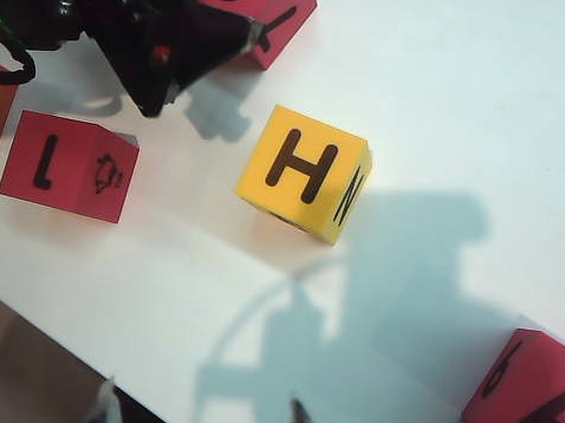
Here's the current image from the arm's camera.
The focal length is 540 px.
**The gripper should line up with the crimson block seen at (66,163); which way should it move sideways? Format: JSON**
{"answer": "left"}

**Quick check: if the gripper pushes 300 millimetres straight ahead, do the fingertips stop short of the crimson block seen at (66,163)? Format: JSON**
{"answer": false}

